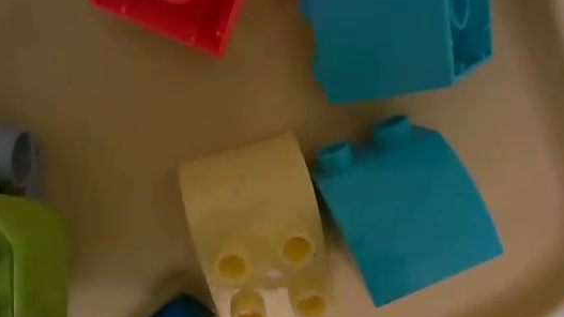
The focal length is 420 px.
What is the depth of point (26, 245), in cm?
7.6
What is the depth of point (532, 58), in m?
0.110
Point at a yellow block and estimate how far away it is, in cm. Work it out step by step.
Location: (257, 224)
Endpoints: (197, 256), (322, 220)
Size in the image = √((322 - 197)² + (256 - 220)²) = 130 px
Physical size ≈ 3.2 cm
Distance from the camera = focal length × physical size / size in the image = 420 × 3.2 / 130 = 10.3 cm
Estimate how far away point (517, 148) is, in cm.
11.9
